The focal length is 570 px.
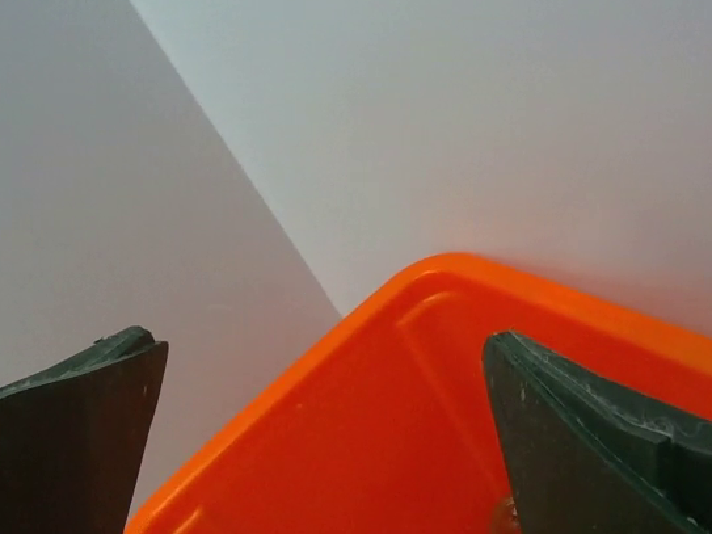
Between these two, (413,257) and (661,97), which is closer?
(661,97)

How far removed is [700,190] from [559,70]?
3.00 inches

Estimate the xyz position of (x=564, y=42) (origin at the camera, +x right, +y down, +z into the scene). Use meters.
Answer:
(0.084, -0.090, 0.231)

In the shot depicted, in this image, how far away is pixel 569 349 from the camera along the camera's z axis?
1.051 feet

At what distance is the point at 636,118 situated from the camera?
234 millimetres

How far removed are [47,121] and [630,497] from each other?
0.418 metres

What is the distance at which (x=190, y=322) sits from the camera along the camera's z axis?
1.556 ft

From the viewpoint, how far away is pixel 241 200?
0.492 m

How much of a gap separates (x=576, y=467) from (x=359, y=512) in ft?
1.187

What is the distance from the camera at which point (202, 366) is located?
1.597 ft

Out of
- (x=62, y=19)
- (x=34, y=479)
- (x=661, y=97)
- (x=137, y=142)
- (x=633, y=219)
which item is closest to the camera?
(x=34, y=479)

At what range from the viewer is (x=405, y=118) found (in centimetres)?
32.3

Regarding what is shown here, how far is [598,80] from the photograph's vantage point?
0.765 feet

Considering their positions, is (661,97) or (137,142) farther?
(137,142)

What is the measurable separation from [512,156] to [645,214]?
0.068 metres

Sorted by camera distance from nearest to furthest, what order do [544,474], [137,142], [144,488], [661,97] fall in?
[544,474] < [661,97] < [137,142] < [144,488]

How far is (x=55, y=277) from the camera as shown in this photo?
0.400 meters

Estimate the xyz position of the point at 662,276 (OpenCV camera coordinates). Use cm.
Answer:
(14.8, 0.4, 28.0)

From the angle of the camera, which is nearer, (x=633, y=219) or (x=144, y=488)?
(x=633, y=219)

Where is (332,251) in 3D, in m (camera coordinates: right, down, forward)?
(-0.021, -0.014, 0.494)

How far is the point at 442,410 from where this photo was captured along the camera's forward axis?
0.451m

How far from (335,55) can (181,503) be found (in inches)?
11.23

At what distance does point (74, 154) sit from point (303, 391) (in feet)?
0.771
